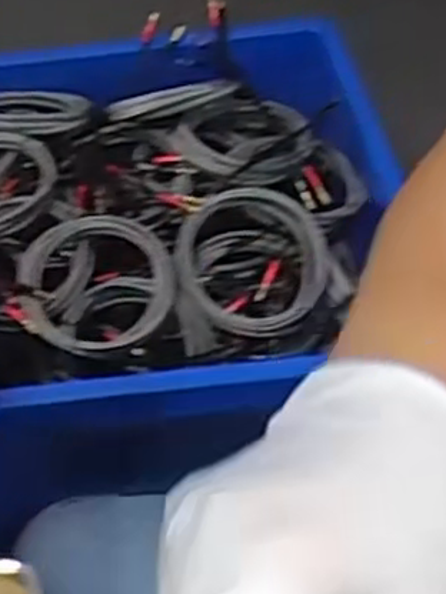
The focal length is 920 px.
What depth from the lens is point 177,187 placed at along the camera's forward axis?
976mm

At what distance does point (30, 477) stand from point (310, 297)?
13.28 inches

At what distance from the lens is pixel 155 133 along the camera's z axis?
1017 millimetres

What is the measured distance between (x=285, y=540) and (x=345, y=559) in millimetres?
15

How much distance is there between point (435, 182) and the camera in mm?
397

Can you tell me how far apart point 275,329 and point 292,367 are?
0.09 meters

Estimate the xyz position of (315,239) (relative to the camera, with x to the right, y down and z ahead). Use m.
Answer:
(0.092, -0.059, 0.955)

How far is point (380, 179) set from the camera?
1.01 m

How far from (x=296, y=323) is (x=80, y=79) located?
1.280 ft

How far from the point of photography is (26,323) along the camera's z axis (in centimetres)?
86.7

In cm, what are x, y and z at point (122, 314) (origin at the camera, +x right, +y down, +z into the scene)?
(-10.1, 1.8, 92.1)

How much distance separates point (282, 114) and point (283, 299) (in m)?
0.23

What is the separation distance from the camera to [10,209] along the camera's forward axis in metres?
0.92

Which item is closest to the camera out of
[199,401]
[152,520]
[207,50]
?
[152,520]

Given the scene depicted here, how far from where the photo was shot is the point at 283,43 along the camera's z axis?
1.08 meters

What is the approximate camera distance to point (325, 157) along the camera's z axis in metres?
1.03

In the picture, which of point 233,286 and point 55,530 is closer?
point 55,530

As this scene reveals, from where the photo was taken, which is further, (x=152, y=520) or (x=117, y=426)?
(x=117, y=426)

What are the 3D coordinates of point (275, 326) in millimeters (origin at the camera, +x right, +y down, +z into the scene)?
(49, 28, 902)

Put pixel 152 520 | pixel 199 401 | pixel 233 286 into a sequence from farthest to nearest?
pixel 233 286 > pixel 199 401 > pixel 152 520

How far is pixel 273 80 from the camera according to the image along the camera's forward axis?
1103 mm

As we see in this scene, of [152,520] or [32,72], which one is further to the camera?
[32,72]

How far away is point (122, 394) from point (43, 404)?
70 millimetres
